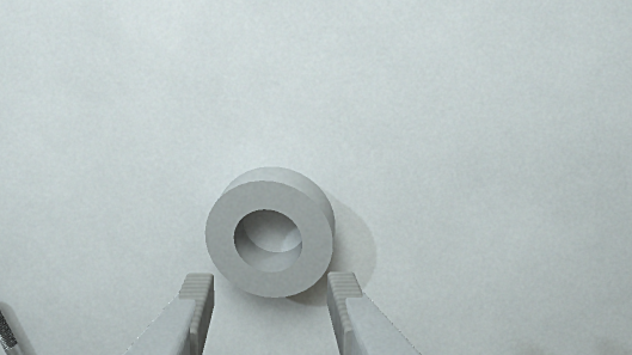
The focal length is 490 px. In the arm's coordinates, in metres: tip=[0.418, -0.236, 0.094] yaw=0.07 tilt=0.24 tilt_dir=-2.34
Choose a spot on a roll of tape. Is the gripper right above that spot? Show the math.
Roll of tape: at (261, 262)
Where the gripper would land: (309, 167)
Offset right in the picture ~ -0.021 m
Offset up in the picture ~ -0.046 m
Picture right, in the arm's axes = (cos(yaw), sin(yaw)) = (cos(0.07), sin(0.07)) = (0.998, 0.070)
Picture up, in the arm's axes = (-sin(yaw), cos(yaw)) = (-0.070, 0.998)
Move = offset right * picture right + offset up * picture up = -0.021 * (0.998, 0.070) + (-0.046) * (-0.070, 0.998) = (-0.018, -0.047) m
Target = tip + move = (0.418, -0.236) + (-0.018, -0.047) = (0.400, -0.283) m
Distance to move = sqrt((-0.018)**2 + (-0.047)**2) = 0.050 m
Lined up (within 0.02 m)? 0.050 >= 0.02, so no
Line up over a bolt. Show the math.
Bolt: at (10, 343)
Where the gripper would land: (309, 167)
Offset right in the picture ~ -0.172 m
Offset up in the picture ~ -0.116 m
Picture right, in the arm's axes = (cos(yaw), sin(yaw)) = (cos(0.07), sin(0.07)) = (0.998, 0.070)
Picture up, in the arm's axes = (-sin(yaw), cos(yaw)) = (-0.070, 0.998)
Move = offset right * picture right + offset up * picture up = -0.172 * (0.998, 0.070) + (-0.116) * (-0.070, 0.998) = (-0.164, -0.128) m
Target = tip + move = (0.418, -0.236) + (-0.164, -0.128) = (0.254, -0.364) m
Distance to move = sqrt((-0.164)**2 + (-0.128)**2) = 0.208 m
Lined up before moving (within 0.02 m)? 0.208 >= 0.02, so no
